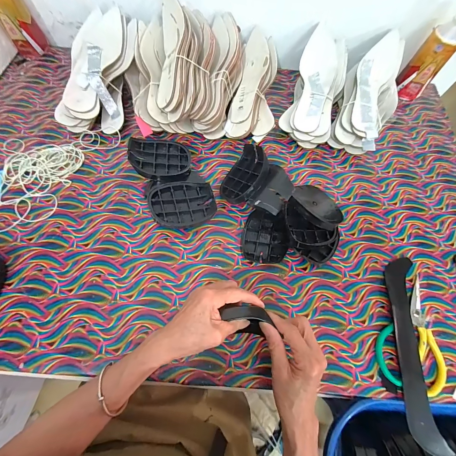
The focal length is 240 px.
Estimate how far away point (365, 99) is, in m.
0.521
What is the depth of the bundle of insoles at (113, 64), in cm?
53.4
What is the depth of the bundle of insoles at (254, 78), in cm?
54.5
